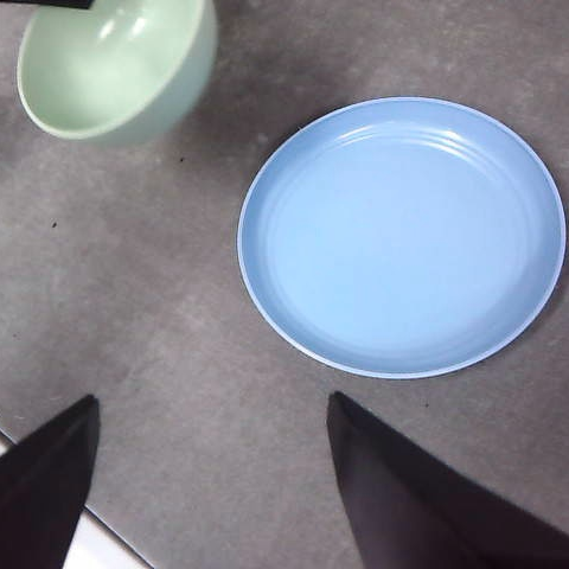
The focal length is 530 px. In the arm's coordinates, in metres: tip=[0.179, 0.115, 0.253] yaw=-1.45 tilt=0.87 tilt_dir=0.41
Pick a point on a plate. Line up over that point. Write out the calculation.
Plate: pixel (402, 236)
Going straight down, the gripper lands at: (329, 494)
Error right in the image ≈ 0.064 m
Error up in the image ≈ 0.162 m
Image right, in the arm's axes = (cos(yaw), sin(yaw)) = (cos(-1.45), sin(-1.45)) = (0.121, -0.993)
Image up, in the arm's axes = (-sin(yaw), cos(yaw)) = (0.993, 0.121)
Move = error right × image right + error up × image up = 0.064 × (0.121, -0.993) + 0.162 × (0.993, 0.121) = (0.169, -0.044) m
Goal = tip + move = (0.179, 0.115) + (0.169, -0.044) = (0.348, 0.071) m
Length of the move = √(0.169² + (-0.044)²) = 0.175 m
Lined up already (within 0.02 m)? 0.175 ≥ 0.02, so no
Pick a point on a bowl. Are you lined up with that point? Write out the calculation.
Bowl: pixel (119, 71)
Going straight down, the gripper lands at: (329, 494)
Error right in the image ≈ -0.111 m
Error up in the image ≈ 0.272 m
Image right, in the arm's axes = (cos(yaw), sin(yaw)) = (cos(-1.45), sin(-1.45)) = (0.121, -0.993)
Image up, in the arm's axes = (-sin(yaw), cos(yaw)) = (0.993, 0.121)
Move = error right × image right + error up × image up = -0.111 × (0.121, -0.993) + 0.272 × (0.993, 0.121) = (0.257, 0.143) m
Goal = tip + move = (0.179, 0.115) + (0.257, 0.143) = (0.436, 0.258) m
Length of the move = √(0.257² + 0.143²) = 0.294 m
Lined up (within 0.02 m)? 0.294 ≥ 0.02, so no
